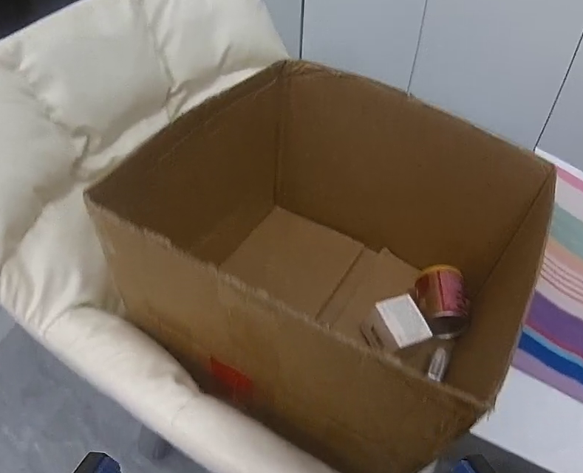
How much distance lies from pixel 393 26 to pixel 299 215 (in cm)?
107.3

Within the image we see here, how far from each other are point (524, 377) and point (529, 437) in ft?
0.217

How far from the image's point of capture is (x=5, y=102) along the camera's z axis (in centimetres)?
35.7

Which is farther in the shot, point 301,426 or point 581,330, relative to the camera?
point 581,330

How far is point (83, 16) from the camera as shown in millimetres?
428

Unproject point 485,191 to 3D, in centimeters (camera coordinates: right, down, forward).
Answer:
(19.2, -5.2, 42.8)

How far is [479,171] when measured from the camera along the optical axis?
1.373 feet

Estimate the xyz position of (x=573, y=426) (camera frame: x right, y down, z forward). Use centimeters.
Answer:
(29.7, 17.9, 37.5)

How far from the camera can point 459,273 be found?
0.482 metres

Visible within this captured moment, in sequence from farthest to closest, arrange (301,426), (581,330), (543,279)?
(543,279), (581,330), (301,426)

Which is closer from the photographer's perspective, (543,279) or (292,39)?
(543,279)

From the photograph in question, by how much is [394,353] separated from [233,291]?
9.24 inches

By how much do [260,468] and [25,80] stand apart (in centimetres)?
41.6

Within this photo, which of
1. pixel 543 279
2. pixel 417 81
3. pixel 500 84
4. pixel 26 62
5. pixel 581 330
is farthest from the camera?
pixel 417 81

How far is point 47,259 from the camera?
14.67 inches

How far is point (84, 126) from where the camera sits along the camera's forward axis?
443mm

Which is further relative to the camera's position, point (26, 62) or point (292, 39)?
point (292, 39)

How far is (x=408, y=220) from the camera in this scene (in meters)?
0.509

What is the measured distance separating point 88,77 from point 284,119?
22.2 centimetres

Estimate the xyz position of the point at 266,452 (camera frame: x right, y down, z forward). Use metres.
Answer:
(-0.017, 0.145, 0.283)

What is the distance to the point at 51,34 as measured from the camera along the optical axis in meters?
0.400

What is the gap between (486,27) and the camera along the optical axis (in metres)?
1.192

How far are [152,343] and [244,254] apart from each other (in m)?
0.203
